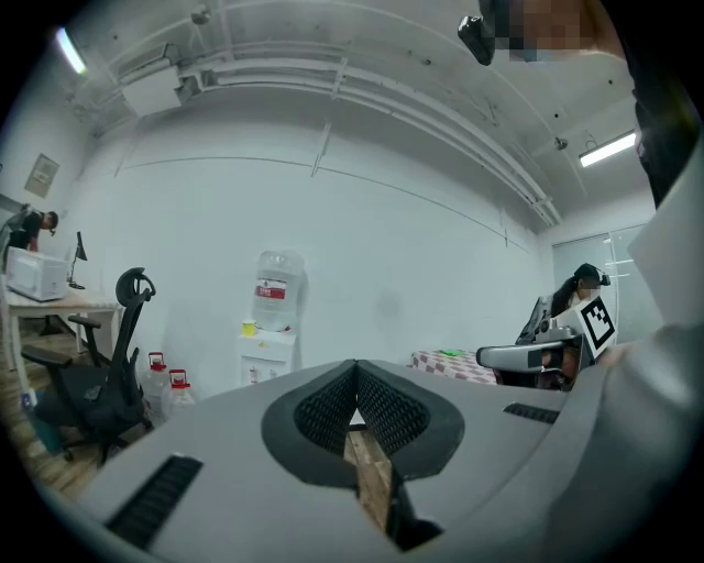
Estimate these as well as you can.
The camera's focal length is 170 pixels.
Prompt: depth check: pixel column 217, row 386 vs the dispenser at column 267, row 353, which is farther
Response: That's pixel column 217, row 386.

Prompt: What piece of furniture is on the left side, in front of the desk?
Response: A black office chair.

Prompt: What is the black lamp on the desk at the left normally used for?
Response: It is used to light up the desk.

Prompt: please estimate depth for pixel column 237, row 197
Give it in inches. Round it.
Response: That's 42 inches.

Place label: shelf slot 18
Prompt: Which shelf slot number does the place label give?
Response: The label gives shelf slot 18.

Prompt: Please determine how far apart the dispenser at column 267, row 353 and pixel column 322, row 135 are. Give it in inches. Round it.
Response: roughly 71 inches

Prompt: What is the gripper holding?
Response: The gripper isn't holding anything.

